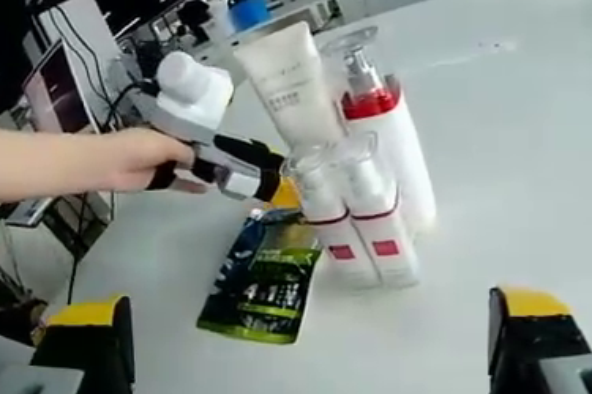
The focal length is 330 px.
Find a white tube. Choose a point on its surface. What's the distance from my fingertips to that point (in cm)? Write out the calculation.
Where the fingertips would meet: pixel (336, 284), depth ≈ 12.8 cm
White tube: pixel (281, 63), depth ≈ 21.6 cm
Ahead = object depth − fingertip depth = 21.6 − 12.8 = 8.8 cm
Right of the fingertips ≈ -2.9 cm
Down from the fingertips ≈ -11.2 cm
Distance = √(ahead² + right² + down²) = √(8.8² + (-2.9)² + (-11.2)²) = 14.5 cm
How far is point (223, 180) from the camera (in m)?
0.283
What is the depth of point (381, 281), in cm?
22.4
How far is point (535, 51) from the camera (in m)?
0.410
